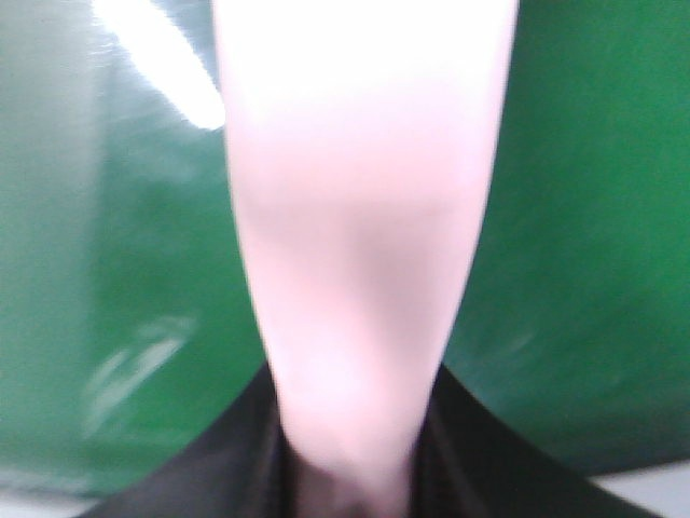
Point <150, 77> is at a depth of 19.1 cm.
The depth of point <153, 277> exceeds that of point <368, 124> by 13.8 cm.
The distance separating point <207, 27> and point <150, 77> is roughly 2.7 cm.
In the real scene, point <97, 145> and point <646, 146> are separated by 20.1 cm, point to point.
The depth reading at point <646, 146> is 19.7 cm.
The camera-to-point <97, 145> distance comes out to 19.7 cm.
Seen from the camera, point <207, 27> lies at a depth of 18.7 cm.
